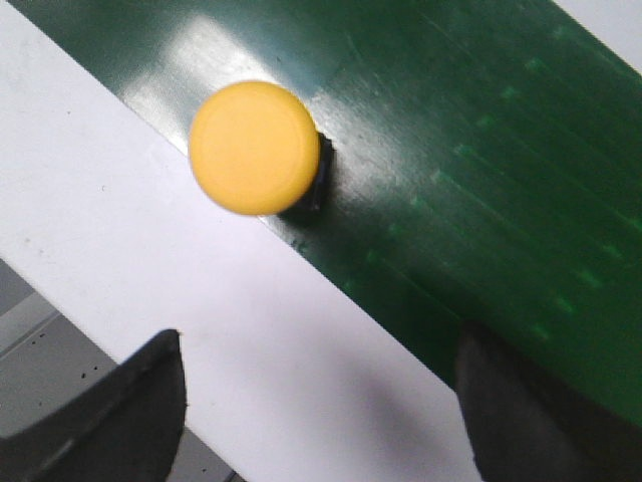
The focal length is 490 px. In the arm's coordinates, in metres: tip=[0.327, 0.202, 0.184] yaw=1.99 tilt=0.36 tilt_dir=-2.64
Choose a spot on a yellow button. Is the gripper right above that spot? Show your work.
Yellow button: pixel (255, 146)
Going straight down, the gripper lands at: (337, 285)
Gap right in the image ≈ -0.017 m
Gap up in the image ≈ 0.053 m
Image right, in the arm's axes = (cos(yaw), sin(yaw)) = (cos(1.99), sin(1.99)) = (-0.407, 0.913)
Image up, in the arm's axes = (-sin(yaw), cos(yaw)) = (-0.913, -0.407)
Move = gap right × image right + gap up × image up = -0.017 × (-0.407, 0.913) + 0.053 × (-0.913, -0.407) = (-0.041, -0.037) m
New position = tip + move = (0.327, 0.202) + (-0.041, -0.037) = (0.286, 0.165) m
Length of the move = √((-0.041)² + (-0.037)²) = 0.055 m
Lined up (within 0.02 m)? 0.055 ≥ 0.02, so no
